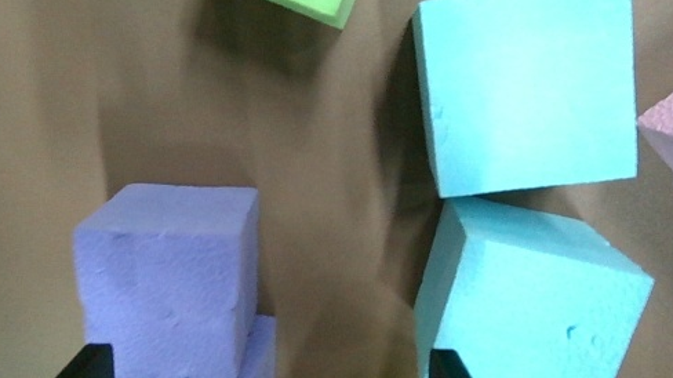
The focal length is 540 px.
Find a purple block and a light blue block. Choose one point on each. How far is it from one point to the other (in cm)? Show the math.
Purple block: pixel (166, 254), depth ≈ 18.4 cm
Light blue block: pixel (527, 65), depth ≈ 15.8 cm
Offset in the image plane ≈ 12.9 cm
Depth offset = 18.4 − 15.8 = 2.6 cm
Distance = √(offset in the image plane² + depth offset²) = √(12.9² + 2.6²) = 13.2 cm
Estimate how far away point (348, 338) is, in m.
0.249
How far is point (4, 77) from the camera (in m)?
0.242
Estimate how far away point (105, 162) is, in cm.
24.4
